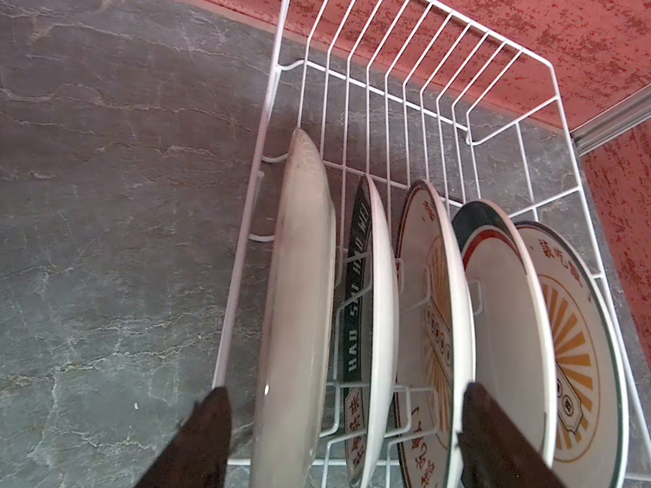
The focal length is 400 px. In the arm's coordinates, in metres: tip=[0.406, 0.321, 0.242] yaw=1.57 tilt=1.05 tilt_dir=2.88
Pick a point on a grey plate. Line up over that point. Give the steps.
Grey plate: pixel (303, 267)
Going straight down, the gripper lands at: (288, 419)
Offset right in the image ≈ 0.000 m
Offset up in the image ≈ 0.047 m
Image right, in the arm's axes = (cos(yaw), sin(yaw)) = (cos(1.57), sin(1.57)) = (0.001, 1.000)
Image up, in the arm's axes = (-sin(yaw), cos(yaw)) = (-1.000, 0.001)
Move = offset right × image right + offset up × image up = 0.000 × (0.001, 1.000) + 0.047 × (-1.000, 0.001) = (-0.047, 0.000) m
Target = tip + move = (0.406, 0.321) + (-0.047, 0.000) = (0.359, 0.321) m
Length of the move = √((-0.047)² + 0.000²) = 0.047 m
Already lined up (within 0.02 m)? 0.047 ≥ 0.02, so no
